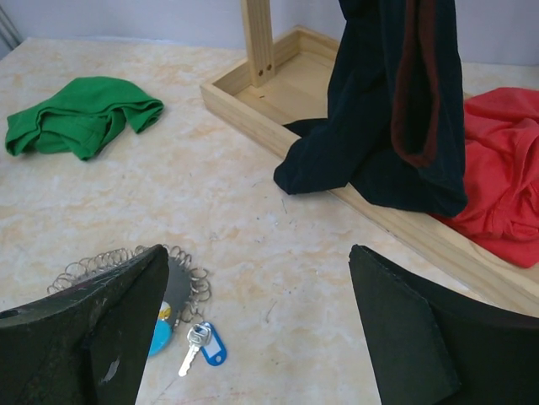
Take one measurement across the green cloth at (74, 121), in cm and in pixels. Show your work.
Actual size: about 22.7 cm
Edges: (13, 154), (140, 88)
Size in pixels = sqrt((140 - 13)^2 + (154 - 88)^2) = 143 px
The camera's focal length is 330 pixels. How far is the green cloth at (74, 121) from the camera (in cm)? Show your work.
Distance from the camera = focal length * actual size / size in pixels = 330 * 22.7 / 143 = 52.4 cm
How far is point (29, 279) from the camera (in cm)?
41.4
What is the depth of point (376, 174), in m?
0.371
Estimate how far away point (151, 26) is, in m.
0.707
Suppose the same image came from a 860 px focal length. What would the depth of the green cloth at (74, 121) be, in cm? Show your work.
Distance from the camera = focal length * actual size / size in pixels = 860 * 22.7 / 143 = 136.5 cm
